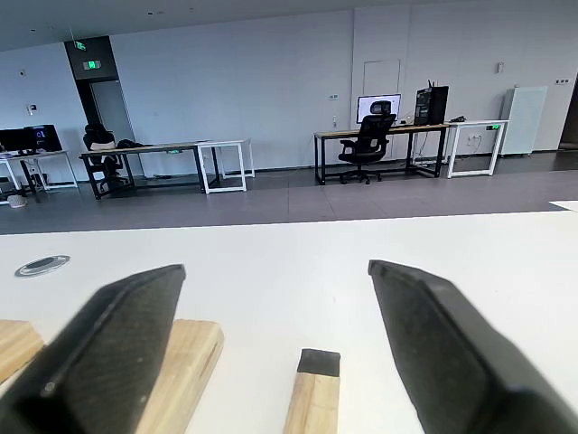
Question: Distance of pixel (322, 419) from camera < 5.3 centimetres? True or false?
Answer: False

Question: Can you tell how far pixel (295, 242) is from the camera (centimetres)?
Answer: 35.5 centimetres

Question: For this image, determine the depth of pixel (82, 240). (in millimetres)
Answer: 421 millimetres

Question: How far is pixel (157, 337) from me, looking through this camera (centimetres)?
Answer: 7.9 centimetres

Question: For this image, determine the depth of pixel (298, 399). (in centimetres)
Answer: 14.4 centimetres

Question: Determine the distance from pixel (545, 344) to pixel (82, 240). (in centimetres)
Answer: 54.8 centimetres

